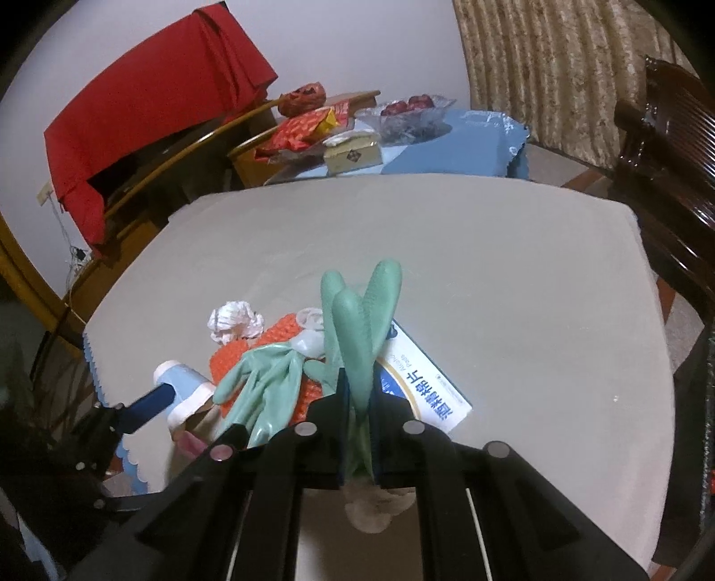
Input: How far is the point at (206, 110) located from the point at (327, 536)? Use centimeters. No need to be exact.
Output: 146cm
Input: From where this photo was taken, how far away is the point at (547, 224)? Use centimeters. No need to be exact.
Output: 28cm
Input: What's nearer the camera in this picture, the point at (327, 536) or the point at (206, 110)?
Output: the point at (327, 536)
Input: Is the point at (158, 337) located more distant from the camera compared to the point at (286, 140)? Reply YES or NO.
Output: NO
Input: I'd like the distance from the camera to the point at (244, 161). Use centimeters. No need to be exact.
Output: 105cm
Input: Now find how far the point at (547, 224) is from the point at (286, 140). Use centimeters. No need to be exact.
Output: 59cm
